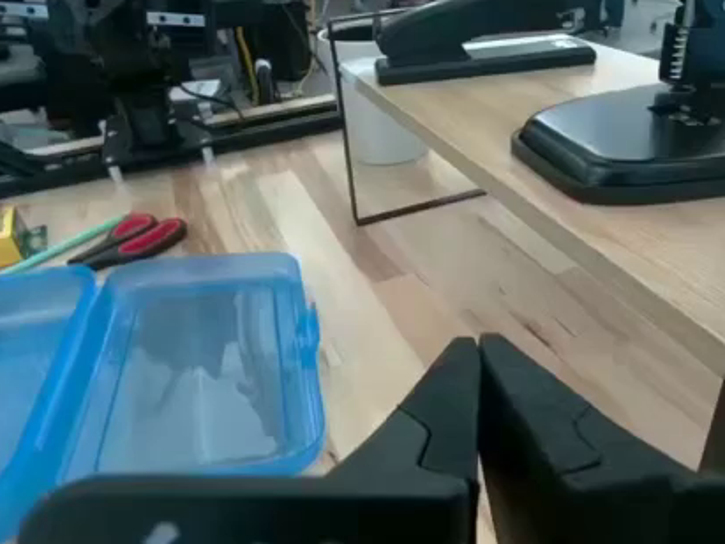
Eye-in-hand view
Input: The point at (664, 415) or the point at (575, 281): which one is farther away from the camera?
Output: the point at (575, 281)
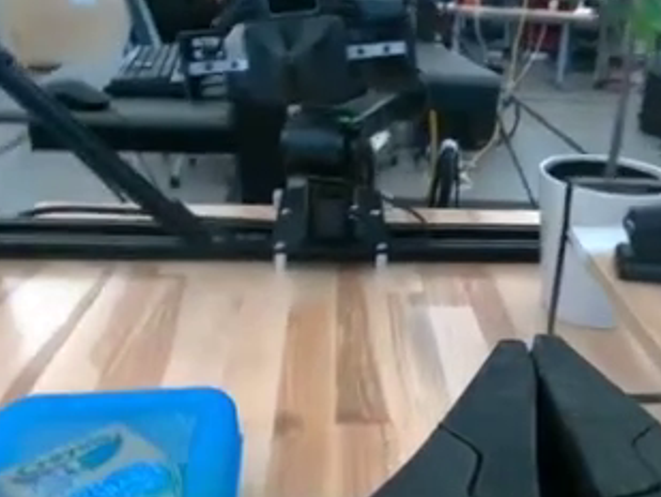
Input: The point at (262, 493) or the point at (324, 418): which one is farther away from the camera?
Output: the point at (324, 418)
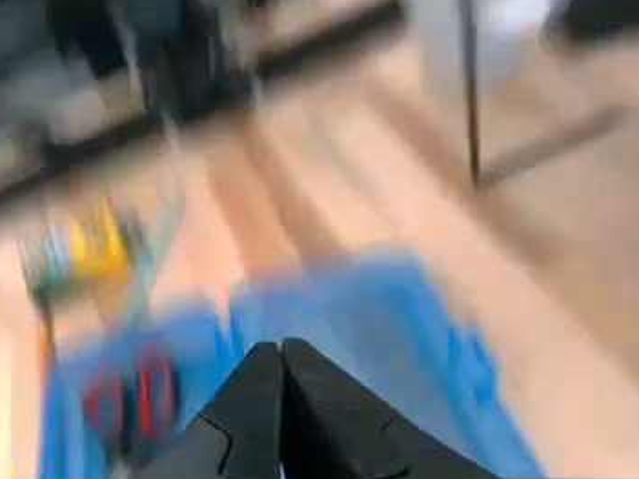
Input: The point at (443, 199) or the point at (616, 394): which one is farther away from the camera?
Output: the point at (443, 199)
